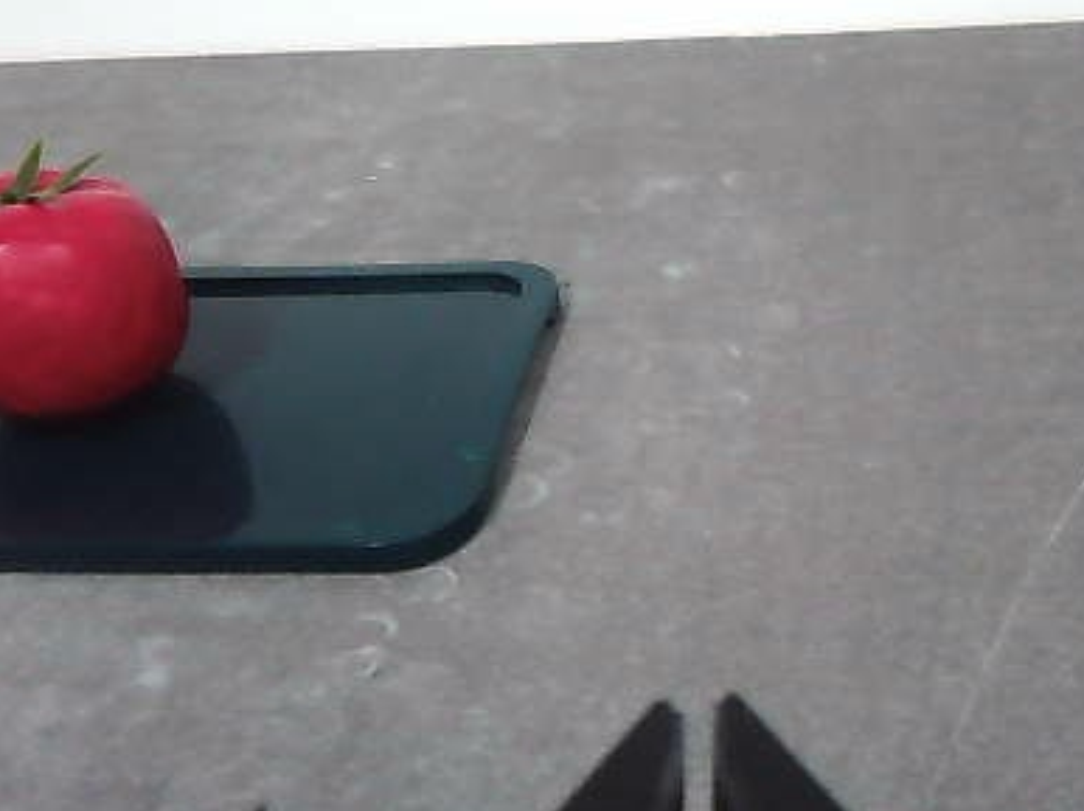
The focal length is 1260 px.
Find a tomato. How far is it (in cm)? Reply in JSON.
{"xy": [40, 298], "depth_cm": 35.0}
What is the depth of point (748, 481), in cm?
35.2
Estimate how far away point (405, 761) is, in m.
0.274
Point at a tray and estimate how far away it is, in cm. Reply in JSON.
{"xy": [335, 425], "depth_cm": 37.9}
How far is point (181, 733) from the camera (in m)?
0.284
